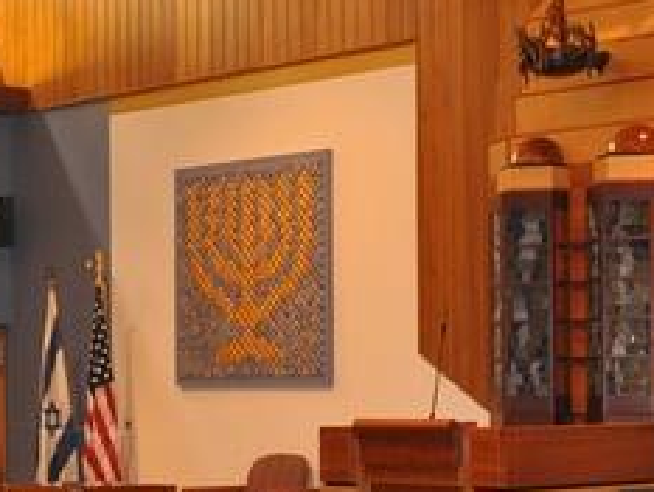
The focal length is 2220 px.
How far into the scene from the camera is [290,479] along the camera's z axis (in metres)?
12.6

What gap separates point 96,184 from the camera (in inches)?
574

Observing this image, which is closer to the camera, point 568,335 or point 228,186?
point 568,335

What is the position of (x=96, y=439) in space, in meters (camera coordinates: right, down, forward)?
(-1.42, 1.20, 13.61)

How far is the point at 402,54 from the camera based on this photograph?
488 inches

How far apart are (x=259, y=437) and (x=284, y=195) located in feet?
4.73

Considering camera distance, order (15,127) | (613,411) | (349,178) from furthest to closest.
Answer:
1. (15,127)
2. (349,178)
3. (613,411)

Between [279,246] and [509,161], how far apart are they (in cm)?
216

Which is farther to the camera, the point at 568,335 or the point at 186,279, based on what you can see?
the point at 186,279

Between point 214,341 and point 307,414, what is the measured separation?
0.96 meters

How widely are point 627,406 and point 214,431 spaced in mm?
3599

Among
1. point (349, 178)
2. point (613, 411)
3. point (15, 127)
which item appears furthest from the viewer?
point (15, 127)

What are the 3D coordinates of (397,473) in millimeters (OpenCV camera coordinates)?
(308, 999, 9757)

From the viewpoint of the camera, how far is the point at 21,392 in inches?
593

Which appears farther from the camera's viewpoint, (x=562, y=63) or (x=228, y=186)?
(x=228, y=186)

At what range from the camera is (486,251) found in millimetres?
11680

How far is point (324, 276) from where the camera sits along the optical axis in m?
12.7

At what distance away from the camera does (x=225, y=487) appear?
12.7 metres

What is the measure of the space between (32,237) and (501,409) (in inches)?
194

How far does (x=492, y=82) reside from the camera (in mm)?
11787

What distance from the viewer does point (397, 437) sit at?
9.68m

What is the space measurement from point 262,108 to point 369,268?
1.40 meters

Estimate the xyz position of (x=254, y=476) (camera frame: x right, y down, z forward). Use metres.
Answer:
(-0.42, 1.33, 12.82)
